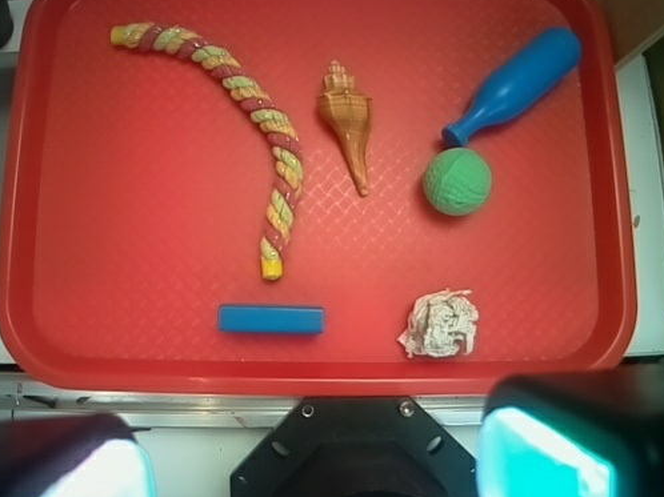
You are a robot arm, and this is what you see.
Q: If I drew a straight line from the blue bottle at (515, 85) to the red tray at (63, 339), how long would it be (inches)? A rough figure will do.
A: The distance from the blue bottle at (515, 85) to the red tray at (63, 339) is 13 inches.
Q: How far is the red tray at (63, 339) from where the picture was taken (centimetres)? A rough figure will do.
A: In camera coordinates, the red tray at (63, 339) has a depth of 28 centimetres.
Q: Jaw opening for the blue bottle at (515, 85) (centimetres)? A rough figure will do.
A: The real width of the blue bottle at (515, 85) is roughly 3 centimetres.
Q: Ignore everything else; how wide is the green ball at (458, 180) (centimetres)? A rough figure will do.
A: Width-wise, the green ball at (458, 180) comes in at 4 centimetres.
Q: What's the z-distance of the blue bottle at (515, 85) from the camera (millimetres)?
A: The range from the camera to the blue bottle at (515, 85) is 278 millimetres.
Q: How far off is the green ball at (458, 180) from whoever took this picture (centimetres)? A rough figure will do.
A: The green ball at (458, 180) appears at a camera distance of 26 centimetres.
